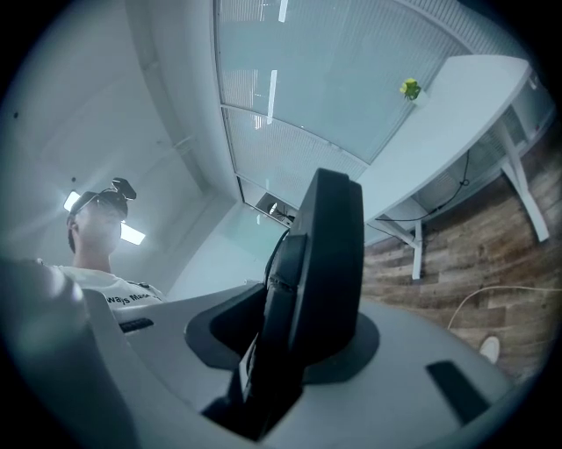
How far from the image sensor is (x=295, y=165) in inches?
52.69

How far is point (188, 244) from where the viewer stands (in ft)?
8.26

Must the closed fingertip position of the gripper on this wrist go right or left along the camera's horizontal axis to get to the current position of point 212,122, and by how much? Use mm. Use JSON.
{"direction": "left", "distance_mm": 842}

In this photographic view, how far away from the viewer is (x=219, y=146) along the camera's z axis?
1.61 metres

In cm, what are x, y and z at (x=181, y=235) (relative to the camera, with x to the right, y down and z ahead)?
(-220.8, 27.0, 252.4)

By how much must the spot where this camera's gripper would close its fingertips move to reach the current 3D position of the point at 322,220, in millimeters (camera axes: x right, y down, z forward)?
(26, -54, -47)

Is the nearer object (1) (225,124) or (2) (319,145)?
(2) (319,145)

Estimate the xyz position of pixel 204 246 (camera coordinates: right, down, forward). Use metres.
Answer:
(-1.625, 0.498, 2.546)

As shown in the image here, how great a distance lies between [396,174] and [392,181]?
0.140 feet

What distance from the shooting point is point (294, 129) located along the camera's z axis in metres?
1.00

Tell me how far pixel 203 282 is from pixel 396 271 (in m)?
3.12

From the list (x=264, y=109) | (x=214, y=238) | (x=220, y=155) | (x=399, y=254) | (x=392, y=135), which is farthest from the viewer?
(x=214, y=238)

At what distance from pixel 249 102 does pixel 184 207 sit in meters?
2.66

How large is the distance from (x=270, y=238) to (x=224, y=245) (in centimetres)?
97.2

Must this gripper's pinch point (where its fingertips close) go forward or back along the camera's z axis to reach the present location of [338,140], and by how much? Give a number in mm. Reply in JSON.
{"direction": "forward", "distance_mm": 789}

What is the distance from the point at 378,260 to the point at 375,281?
0.32 metres

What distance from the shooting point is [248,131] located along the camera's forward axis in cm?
125.5

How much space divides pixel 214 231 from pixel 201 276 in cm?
99.2

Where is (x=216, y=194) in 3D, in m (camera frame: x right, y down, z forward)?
(-1.548, -0.696, 2.949)

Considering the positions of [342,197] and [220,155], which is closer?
[342,197]

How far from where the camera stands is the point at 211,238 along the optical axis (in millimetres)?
2618

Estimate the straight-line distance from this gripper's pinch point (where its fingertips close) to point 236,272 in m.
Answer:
2.68

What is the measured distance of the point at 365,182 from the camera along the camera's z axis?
0.88 meters

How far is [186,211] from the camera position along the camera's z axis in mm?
2699

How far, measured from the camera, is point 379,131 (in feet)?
2.21

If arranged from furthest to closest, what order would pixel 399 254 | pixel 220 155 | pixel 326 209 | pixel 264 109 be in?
pixel 220 155 > pixel 399 254 > pixel 264 109 > pixel 326 209
